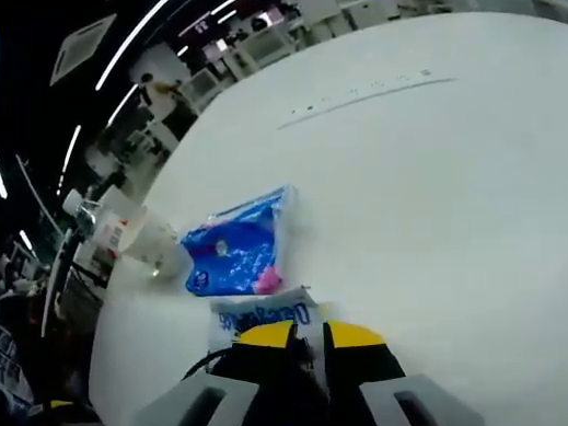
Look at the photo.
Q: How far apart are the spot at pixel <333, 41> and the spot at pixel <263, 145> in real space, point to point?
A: roughly 23.5 inches
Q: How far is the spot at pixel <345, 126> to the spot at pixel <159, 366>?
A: roughly 14.7 inches
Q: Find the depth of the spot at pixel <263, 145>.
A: roughly 14.0 inches
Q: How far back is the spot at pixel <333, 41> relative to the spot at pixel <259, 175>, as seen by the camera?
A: roughly 13.0 inches
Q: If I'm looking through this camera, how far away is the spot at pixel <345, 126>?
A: roughly 10.8 inches
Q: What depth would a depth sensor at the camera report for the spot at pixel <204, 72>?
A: roughly 88.0 inches
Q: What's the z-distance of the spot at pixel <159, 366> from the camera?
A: roughly 7.9 inches
